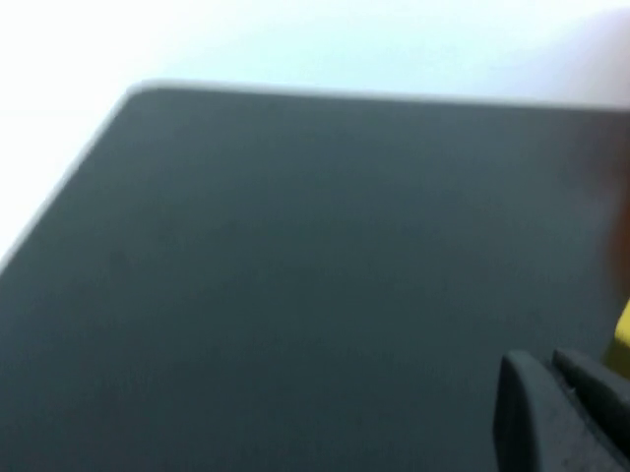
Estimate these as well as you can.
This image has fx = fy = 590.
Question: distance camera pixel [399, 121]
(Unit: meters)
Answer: It's 0.492m away.

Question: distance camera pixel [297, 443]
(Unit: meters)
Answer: It's 0.242m away.

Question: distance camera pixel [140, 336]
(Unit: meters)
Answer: It's 0.286m away.

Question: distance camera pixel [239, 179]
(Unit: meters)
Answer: It's 0.407m away.

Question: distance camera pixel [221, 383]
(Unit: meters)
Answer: It's 0.266m away.

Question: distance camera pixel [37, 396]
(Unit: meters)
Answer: It's 0.257m away.

